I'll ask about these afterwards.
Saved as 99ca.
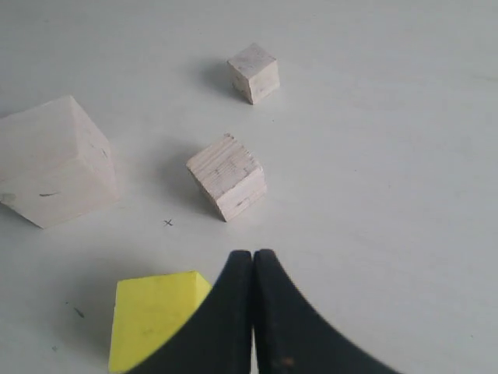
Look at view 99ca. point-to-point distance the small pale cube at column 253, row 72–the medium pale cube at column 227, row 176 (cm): 12.9
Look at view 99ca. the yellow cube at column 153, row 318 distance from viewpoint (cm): 26.5
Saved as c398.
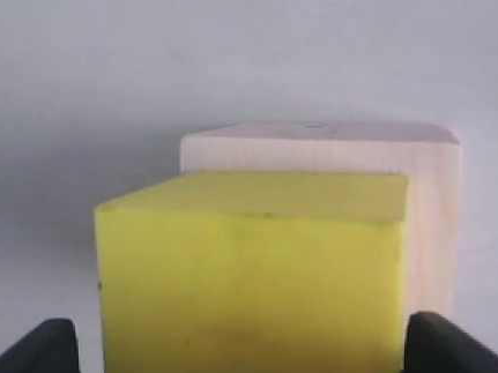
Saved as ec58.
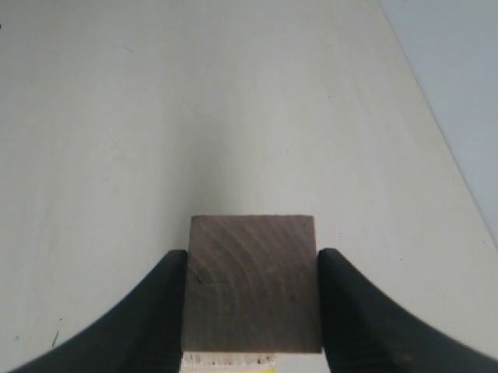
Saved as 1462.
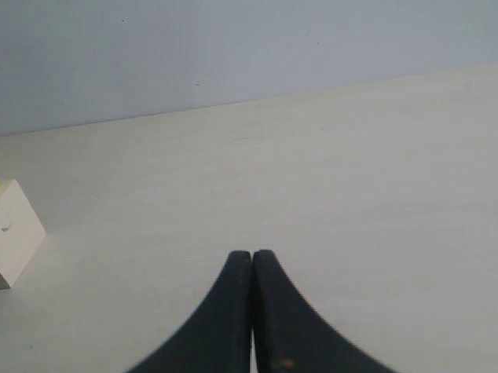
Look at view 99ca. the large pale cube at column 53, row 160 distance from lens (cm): 32.6
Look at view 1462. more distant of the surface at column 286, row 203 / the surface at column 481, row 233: surface at column 286, row 203
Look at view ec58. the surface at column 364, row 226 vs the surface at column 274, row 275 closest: surface at column 274, row 275
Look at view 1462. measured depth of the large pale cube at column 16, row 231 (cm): 40.1
